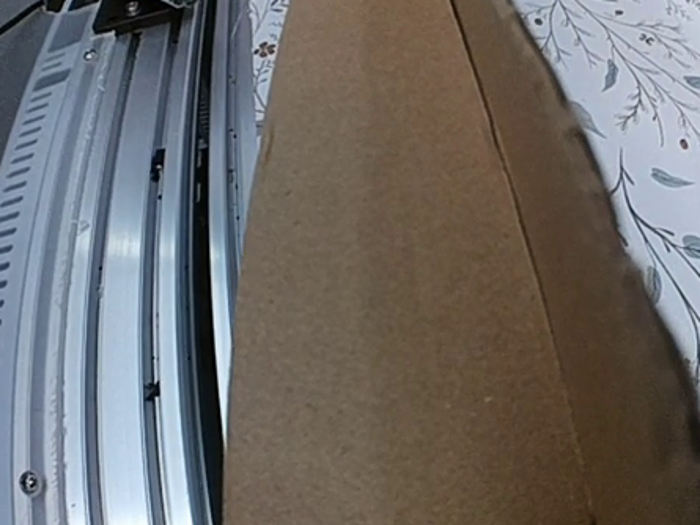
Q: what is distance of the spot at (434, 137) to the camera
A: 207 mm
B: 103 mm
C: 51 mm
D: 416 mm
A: B
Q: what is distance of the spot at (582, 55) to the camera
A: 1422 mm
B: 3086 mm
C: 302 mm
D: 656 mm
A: C
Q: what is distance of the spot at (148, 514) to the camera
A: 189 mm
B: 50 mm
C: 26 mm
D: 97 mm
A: A
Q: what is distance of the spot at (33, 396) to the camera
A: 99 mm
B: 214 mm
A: B
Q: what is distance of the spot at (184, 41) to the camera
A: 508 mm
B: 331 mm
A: B
